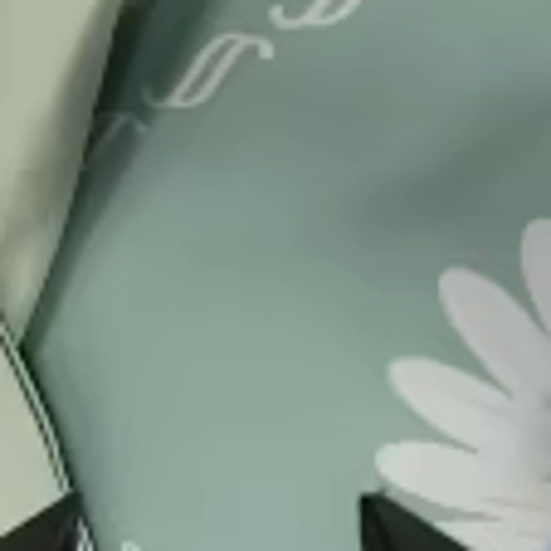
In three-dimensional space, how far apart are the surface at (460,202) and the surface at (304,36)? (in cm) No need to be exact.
4
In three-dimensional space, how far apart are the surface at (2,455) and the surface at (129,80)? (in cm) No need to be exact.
11
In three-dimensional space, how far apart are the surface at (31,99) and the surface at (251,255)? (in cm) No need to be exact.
7
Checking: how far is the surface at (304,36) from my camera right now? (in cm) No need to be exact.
22
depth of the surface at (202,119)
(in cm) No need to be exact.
24
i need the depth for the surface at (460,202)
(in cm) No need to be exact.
22
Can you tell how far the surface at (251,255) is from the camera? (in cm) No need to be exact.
24
